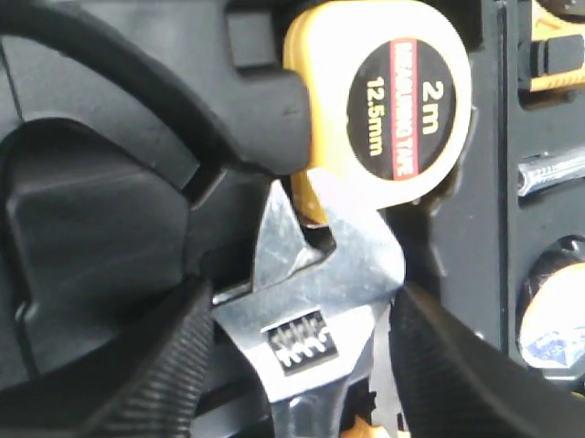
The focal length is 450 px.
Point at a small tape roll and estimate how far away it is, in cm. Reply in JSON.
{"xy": [550, 321], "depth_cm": 19.4}
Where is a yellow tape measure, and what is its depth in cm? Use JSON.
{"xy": [384, 91], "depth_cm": 13.1}
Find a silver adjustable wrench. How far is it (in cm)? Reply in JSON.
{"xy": [320, 275], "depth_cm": 11.8}
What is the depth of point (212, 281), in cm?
13.2
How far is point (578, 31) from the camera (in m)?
0.187
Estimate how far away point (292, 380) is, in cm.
12.3
